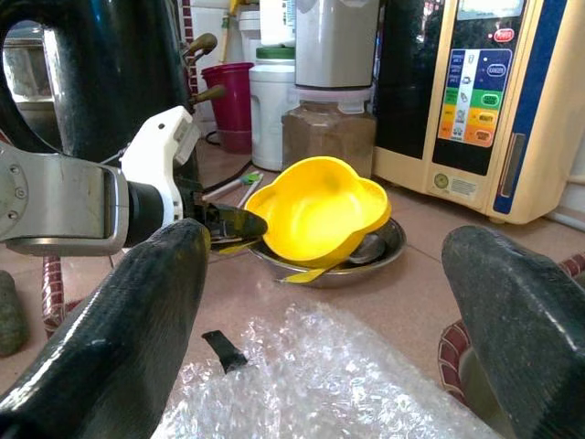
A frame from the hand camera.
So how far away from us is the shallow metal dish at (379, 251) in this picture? 34.1 centimetres
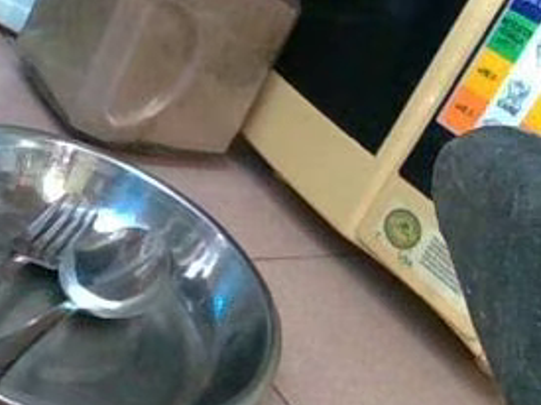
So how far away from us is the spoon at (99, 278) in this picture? 30.1 centimetres
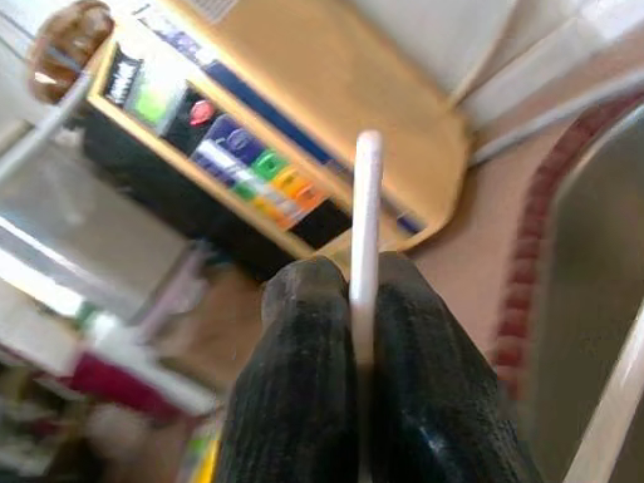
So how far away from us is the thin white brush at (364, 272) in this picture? 7.9 centimetres
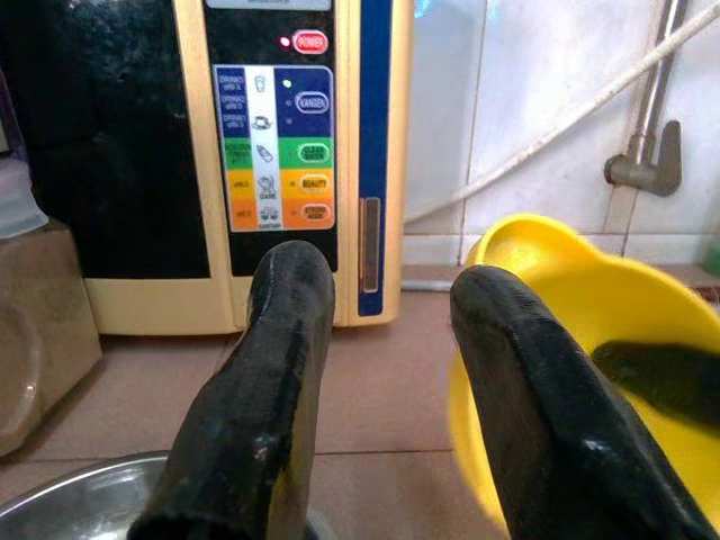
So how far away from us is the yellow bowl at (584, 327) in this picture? 18.3 centimetres
